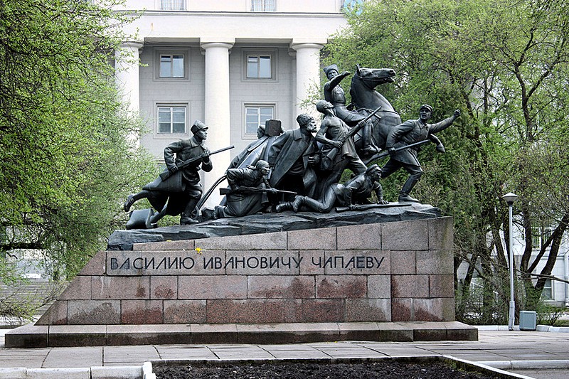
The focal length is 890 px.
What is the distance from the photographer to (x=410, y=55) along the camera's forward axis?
121ft

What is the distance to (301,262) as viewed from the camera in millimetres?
16641

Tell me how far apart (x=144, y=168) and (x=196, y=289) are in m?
19.9

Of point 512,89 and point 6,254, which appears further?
point 512,89

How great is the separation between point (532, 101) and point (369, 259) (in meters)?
20.1

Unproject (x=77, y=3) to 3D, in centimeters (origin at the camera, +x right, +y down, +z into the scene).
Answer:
(-499, -449, 2150)

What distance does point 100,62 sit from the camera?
2219cm

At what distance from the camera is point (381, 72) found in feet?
62.6

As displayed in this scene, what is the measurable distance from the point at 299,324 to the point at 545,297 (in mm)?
19936

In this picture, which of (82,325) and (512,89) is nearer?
(82,325)

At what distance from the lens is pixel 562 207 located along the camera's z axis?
94.0 ft

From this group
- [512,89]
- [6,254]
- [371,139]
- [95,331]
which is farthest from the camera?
[512,89]

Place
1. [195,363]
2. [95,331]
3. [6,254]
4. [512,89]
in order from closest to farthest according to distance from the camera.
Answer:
1. [195,363]
2. [95,331]
3. [6,254]
4. [512,89]

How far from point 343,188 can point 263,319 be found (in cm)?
307

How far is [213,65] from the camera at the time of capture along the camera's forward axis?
2244 inches

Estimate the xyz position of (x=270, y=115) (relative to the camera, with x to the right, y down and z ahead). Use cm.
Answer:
(-93, -498, 5988)

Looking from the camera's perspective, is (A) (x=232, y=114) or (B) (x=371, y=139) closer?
(B) (x=371, y=139)

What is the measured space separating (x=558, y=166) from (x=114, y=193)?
50.7 feet

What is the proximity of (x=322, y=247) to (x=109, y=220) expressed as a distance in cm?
1553

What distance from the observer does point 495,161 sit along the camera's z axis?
34.0 metres

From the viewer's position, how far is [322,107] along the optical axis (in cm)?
1777

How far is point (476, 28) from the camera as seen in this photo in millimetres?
33250

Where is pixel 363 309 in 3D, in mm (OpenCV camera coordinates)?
(1477, 2259, 16719)
